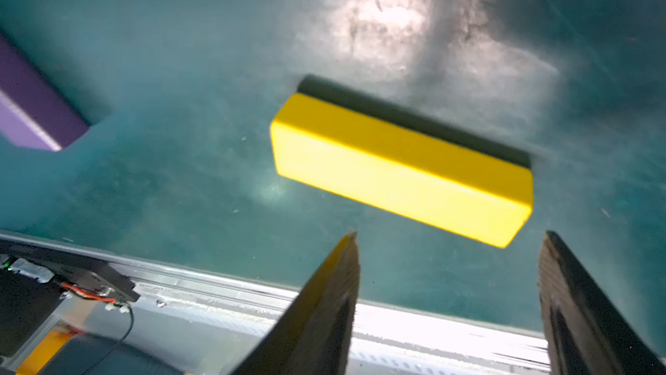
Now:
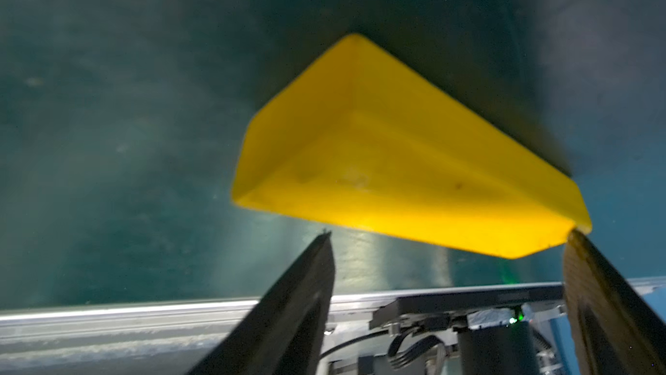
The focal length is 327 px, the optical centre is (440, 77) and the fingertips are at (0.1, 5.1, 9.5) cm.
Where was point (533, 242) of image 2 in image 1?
[507, 228]
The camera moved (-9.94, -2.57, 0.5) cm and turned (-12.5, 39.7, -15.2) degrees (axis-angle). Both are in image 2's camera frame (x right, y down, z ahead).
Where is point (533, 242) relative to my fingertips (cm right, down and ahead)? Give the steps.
Same point in image 1: (507, 228)
Lens distortion: small
Without the rotation = (507, 228) rotated by (12.5, -39.7, 15.2) degrees = (233, 142)
Disparity in x = 233 - 533 = -300 px
Pixels from centre = 233 - 440 = -207 px
Depth = (focal length × move right - pixels from centre × move ahead) / disparity = (327 × (-9.94) - (-207) × 0.5) / (-300) = (-3250.38 - (-103.5)) / (-300) = -3146.88 / (-300) = 10.5 cm
Right of the camera ≈ 3.0 cm
Down from the camera ≈ 4.9 cm
Offset = (right, down, depth) - fingertips = (3.0, 4.9, 10.5) - (0.1, 5.1, 9.5) = (2.9, -0.2, 1.0) cm
Would the fingertips close on that exact spot? maybe
